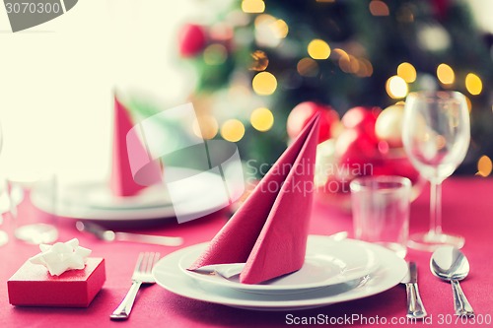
> I'd like the distance from the camera to the cone-shaped napkin at (271,218). (Unit: feet)
3.6 ft
> Next: depth of the point at (389,212) minus depth of the white dinner plate at (287,300). (Unit: feet)
1.0 ft
> camera to the red gift box distance pls
(Unit: feet)
3.6 ft
